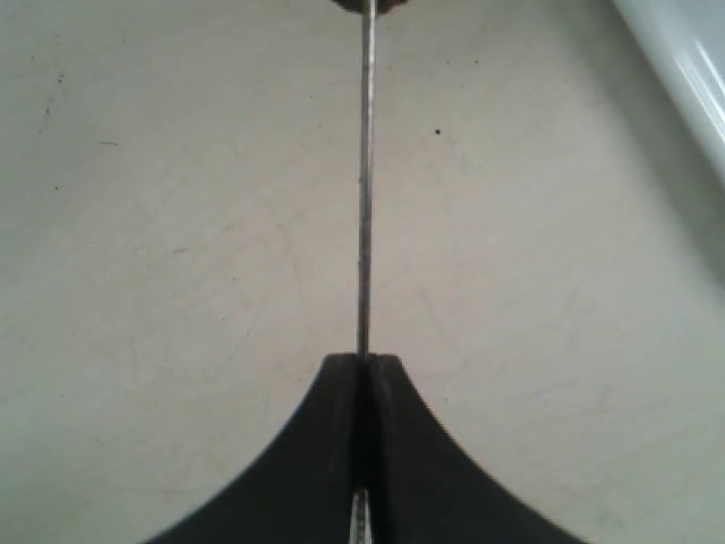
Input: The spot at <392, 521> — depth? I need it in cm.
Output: 6.4 cm.
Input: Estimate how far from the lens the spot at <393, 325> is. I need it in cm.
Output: 18.9 cm.
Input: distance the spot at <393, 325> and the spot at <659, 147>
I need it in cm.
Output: 10.4 cm.
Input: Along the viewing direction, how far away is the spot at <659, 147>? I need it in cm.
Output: 18.1 cm.
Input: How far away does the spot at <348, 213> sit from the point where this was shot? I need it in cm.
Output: 19.1 cm.
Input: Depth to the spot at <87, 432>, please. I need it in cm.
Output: 19.9 cm.
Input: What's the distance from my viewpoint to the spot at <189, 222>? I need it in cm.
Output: 19.7 cm.
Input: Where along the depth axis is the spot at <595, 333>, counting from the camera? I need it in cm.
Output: 18.2 cm.
